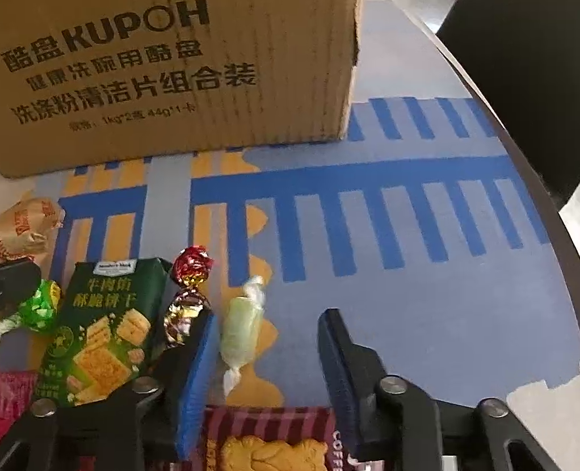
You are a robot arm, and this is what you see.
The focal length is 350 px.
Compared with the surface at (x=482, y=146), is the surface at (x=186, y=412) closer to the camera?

yep

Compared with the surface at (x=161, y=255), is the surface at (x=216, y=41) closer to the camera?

yep

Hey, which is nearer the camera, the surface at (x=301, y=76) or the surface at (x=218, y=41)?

the surface at (x=218, y=41)

